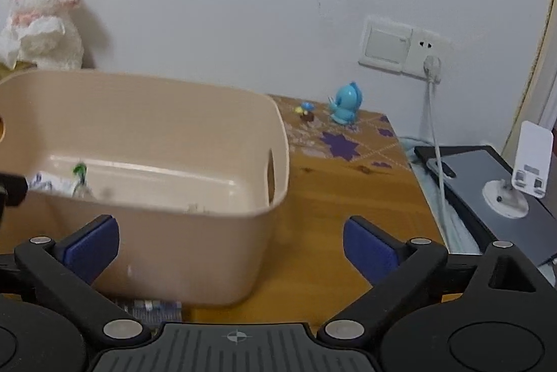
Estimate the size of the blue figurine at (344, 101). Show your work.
Physical size ~ 6.0 cm
Opposite edges: (338, 89), (354, 121)
Apparent size = sqrt((354 - 338)**2 + (121 - 89)**2) = 36 px
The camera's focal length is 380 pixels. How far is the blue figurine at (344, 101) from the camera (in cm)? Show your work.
Distance from the camera = focal length * physical size / apparent size = 380 * 6.0 / 36 = 63.3 cm
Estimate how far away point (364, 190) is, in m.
0.456
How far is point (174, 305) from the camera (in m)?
0.259
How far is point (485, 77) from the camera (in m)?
0.624
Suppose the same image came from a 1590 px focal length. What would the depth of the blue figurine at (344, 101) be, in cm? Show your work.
Distance from the camera = focal length * physical size / apparent size = 1590 * 6.0 / 36 = 265.0 cm
